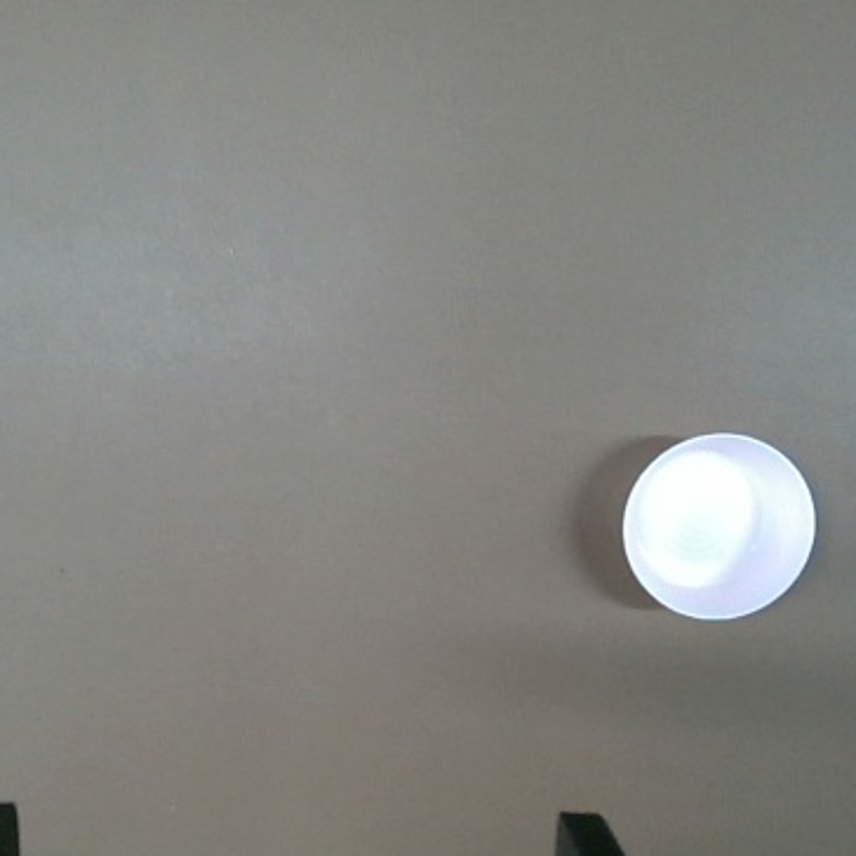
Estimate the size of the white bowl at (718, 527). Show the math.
True size ≈ 12.2 cm
Edge pixels: (650, 594), (785, 459)
Apparent size = √((785 − 650)² + (594 − 459)²) = 191 px
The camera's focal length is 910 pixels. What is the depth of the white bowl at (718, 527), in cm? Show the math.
Depth = focal length × true size ÷ apparent size = 910 × 12.2 ÷ 191 = 58.1 cm
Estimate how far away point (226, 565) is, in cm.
65.4
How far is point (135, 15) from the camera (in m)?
0.61
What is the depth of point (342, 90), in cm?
60.9
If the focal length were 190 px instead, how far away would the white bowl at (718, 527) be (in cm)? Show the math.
Depth = focal length × true size ÷ apparent size = 190 × 12.2 ÷ 191 = 12.1 cm
